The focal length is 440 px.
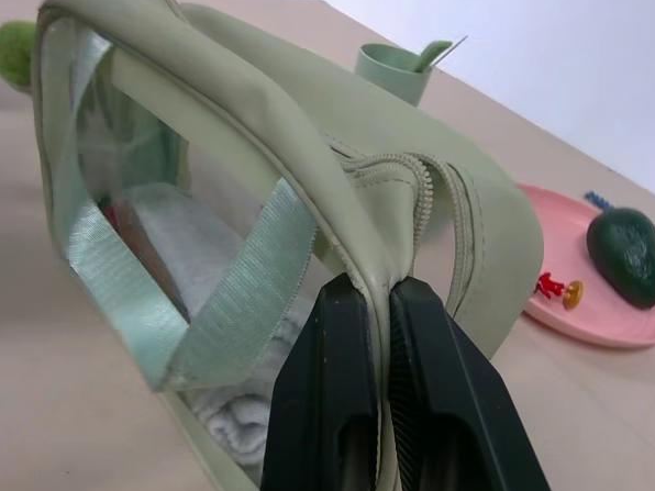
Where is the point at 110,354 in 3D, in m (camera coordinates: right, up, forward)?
(-0.118, -0.059, 0.234)

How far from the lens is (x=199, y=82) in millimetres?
127

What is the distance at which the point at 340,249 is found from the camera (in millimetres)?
90

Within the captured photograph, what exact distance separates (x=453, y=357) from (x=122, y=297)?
0.161m

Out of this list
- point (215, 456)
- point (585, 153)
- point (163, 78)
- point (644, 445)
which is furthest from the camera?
point (585, 153)

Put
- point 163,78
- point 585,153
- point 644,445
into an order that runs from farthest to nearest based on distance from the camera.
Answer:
point 585,153 → point 644,445 → point 163,78

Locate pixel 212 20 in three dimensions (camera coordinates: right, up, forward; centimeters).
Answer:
(-4.5, 8.8, 16.6)

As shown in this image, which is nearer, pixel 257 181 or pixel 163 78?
pixel 257 181

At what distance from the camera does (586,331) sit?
0.314m

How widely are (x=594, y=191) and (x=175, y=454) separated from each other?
536mm

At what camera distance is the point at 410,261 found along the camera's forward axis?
93 millimetres

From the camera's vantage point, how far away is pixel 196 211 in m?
0.211

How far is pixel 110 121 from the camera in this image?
0.195 metres

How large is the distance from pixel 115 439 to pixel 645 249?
0.408 metres

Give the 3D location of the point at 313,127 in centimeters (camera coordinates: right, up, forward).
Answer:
(-0.3, 3.1, 11.3)

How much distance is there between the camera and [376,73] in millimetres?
401

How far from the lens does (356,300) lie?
0.078 m

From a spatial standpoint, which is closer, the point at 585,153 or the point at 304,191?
the point at 304,191

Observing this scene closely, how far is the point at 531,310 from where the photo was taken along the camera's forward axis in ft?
1.062

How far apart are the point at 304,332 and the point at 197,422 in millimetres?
171

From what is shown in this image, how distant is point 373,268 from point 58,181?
181 mm

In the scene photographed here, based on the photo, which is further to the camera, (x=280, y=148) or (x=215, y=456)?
(x=215, y=456)

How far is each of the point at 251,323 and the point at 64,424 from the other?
5.81 inches
